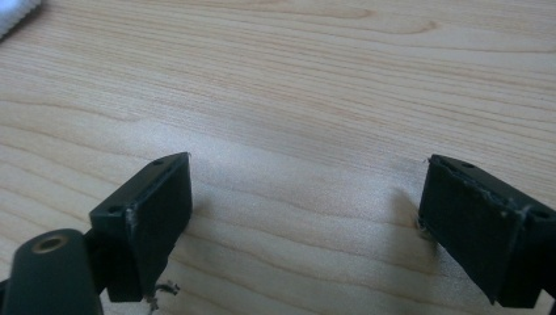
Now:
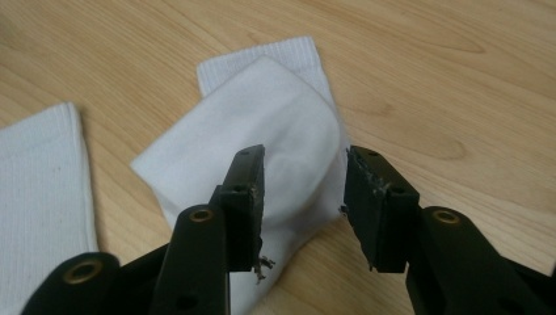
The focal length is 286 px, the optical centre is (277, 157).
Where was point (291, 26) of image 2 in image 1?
out of view
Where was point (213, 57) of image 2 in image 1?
out of view
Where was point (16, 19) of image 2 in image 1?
out of view
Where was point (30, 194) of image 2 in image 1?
out of view
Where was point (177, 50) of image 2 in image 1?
out of view
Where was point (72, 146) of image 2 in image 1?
out of view
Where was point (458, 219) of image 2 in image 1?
on the gripper
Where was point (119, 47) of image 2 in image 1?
out of view
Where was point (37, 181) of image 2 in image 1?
out of view
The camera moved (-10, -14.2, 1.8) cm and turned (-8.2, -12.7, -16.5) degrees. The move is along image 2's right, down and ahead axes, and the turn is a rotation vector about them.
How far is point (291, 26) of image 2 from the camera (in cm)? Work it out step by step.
In image 1: out of view, so can't triangulate
Depth by eye ≈ 17.8 cm
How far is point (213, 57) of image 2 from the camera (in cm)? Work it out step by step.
In image 1: out of view, so can't triangulate
Depth by eye ≈ 17.4 cm
